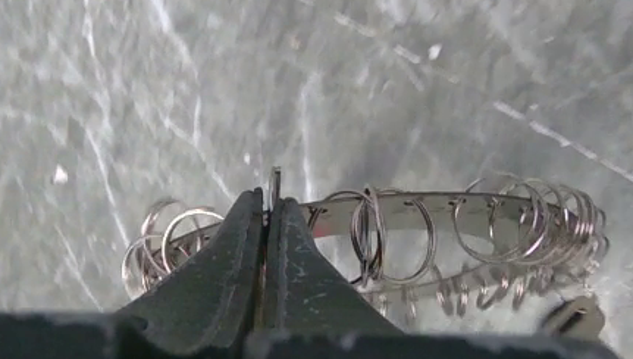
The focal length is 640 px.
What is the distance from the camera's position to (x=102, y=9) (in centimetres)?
40.7

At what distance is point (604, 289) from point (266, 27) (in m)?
0.238

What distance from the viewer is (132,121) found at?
408 mm

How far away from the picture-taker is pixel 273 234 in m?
0.118

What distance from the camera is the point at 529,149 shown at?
346 millimetres

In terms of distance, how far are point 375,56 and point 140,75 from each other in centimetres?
15.3

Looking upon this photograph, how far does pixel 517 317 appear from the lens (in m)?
0.357

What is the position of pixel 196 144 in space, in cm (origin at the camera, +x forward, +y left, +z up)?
(39.7, 7.6, 2.2)

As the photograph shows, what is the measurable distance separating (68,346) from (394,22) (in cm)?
34.3

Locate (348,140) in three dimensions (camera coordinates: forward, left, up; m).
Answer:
(0.371, -0.019, 0.023)

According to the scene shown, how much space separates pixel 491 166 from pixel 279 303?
0.285m

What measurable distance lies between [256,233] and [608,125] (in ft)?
0.902

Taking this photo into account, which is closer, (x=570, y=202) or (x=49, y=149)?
(x=570, y=202)

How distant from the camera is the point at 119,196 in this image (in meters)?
0.415

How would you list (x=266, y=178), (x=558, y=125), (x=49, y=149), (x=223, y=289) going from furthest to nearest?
(x=49, y=149), (x=266, y=178), (x=558, y=125), (x=223, y=289)

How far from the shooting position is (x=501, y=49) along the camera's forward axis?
345 mm

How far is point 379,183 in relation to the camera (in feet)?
1.212

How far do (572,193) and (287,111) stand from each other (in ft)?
0.541

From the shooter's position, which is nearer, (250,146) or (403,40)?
(403,40)

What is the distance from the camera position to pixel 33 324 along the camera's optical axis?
0.034m

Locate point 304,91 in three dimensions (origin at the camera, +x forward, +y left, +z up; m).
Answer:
(0.376, 0.007, 0.052)

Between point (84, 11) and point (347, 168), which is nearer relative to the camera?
point (347, 168)

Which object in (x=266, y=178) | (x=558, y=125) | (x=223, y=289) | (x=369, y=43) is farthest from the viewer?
(x=266, y=178)
